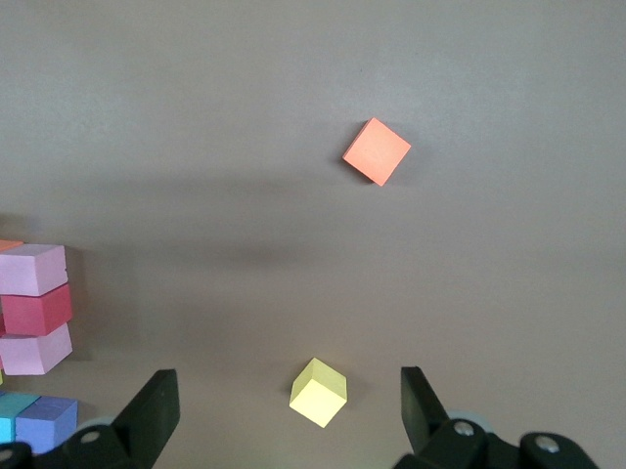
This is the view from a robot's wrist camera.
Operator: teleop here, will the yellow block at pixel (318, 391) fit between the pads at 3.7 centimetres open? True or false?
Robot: false
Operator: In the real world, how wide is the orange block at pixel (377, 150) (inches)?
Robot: 2.4 inches
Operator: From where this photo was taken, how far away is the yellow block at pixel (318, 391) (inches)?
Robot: 21.6 inches
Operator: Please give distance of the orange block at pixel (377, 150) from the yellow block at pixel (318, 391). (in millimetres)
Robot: 349 millimetres
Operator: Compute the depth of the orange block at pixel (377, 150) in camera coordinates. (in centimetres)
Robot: 46.7 centimetres
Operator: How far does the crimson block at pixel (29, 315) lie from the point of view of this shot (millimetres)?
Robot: 534 millimetres
